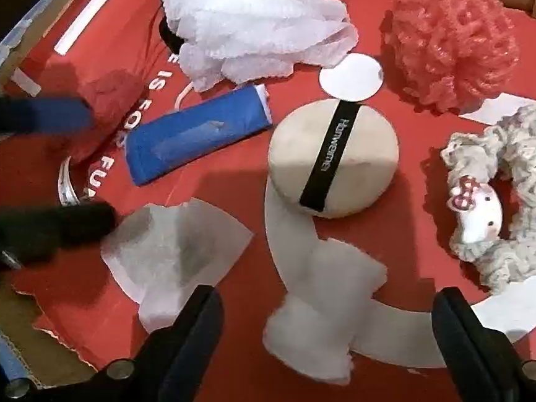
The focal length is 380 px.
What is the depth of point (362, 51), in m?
0.189
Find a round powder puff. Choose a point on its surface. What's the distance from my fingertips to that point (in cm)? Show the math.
Where the fingertips would meet: pixel (328, 300), depth ≈ 12.9 cm
Round powder puff: pixel (367, 164), depth ≈ 14.6 cm
Forward = object depth - fingertip depth = 14.6 - 12.9 = 1.7 cm
Right of the fingertips ≈ 1.5 cm
Down from the fingertips ≈ -4.8 cm
Distance = √(forward² + right² + down²) = √(1.7² + 1.5² + (-4.8)²) = 5.3 cm
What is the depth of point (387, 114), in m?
0.171
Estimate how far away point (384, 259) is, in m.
0.142
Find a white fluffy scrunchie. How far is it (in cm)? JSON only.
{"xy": [532, 141], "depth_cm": 11.9}
